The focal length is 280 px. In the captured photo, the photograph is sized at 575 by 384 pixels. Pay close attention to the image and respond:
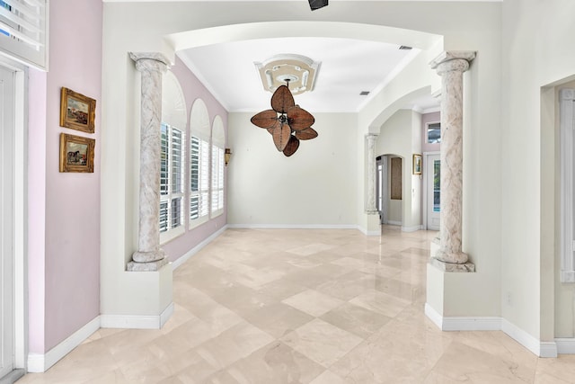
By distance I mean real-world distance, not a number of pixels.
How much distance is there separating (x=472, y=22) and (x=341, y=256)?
4111 mm

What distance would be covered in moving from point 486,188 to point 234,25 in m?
3.01

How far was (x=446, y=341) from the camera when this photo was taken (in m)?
2.62

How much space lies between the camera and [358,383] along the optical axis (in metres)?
2.04

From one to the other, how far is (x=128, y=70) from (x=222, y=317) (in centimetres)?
276

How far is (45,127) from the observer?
2219 mm

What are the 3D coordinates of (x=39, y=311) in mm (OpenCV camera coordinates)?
(-1940, 936, 2227)

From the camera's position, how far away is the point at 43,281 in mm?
2223

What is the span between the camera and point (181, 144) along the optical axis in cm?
504

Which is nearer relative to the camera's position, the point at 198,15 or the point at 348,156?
the point at 198,15

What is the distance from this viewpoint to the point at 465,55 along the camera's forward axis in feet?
9.41

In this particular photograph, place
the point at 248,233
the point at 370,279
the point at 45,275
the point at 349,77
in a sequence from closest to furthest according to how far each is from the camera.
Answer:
the point at 45,275, the point at 370,279, the point at 349,77, the point at 248,233

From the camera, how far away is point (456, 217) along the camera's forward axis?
2.90 m

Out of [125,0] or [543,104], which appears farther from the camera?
[125,0]

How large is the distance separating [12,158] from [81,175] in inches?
19.9

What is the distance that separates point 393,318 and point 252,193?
629 cm

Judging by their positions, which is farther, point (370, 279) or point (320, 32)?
point (370, 279)

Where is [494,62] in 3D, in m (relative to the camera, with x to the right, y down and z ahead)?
(2.08, -1.30, 2.85)

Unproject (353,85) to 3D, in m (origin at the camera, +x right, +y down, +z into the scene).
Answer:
(1.47, -2.36, 6.32)

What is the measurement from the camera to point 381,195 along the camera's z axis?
10062mm

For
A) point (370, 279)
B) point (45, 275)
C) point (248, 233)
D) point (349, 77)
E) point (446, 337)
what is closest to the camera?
point (45, 275)

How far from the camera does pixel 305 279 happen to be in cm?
427

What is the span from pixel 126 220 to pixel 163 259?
21.4 inches
